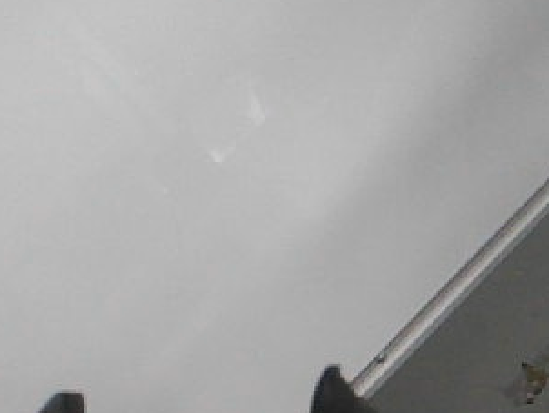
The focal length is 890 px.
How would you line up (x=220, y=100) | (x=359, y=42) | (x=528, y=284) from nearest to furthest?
(x=220, y=100)
(x=359, y=42)
(x=528, y=284)

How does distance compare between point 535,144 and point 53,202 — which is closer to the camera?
point 53,202

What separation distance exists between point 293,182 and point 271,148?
21 millimetres

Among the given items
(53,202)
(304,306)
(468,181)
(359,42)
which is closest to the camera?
(53,202)

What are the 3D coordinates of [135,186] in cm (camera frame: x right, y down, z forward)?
(-5.0, -0.7, 32.0)

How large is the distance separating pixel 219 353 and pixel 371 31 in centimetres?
14.5

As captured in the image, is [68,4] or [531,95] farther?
[531,95]

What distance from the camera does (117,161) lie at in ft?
1.023

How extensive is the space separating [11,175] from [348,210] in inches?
6.03

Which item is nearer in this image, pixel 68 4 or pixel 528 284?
pixel 68 4

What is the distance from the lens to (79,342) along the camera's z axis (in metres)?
0.329

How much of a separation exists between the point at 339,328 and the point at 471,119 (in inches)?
4.39

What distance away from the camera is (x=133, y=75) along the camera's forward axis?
30.4 centimetres

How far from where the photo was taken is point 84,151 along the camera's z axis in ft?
0.994

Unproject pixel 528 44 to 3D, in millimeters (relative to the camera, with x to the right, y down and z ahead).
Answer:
(113, -72, 415)

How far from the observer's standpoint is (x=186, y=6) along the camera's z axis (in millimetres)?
306

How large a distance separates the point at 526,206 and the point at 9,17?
0.933 ft

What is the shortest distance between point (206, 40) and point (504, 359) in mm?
912

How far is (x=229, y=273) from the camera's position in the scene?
0.361 meters

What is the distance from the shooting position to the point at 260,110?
34.1cm

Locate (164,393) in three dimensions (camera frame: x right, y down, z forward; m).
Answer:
(-0.045, 0.077, 0.362)

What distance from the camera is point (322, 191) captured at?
374 mm

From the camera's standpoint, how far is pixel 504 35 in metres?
0.404
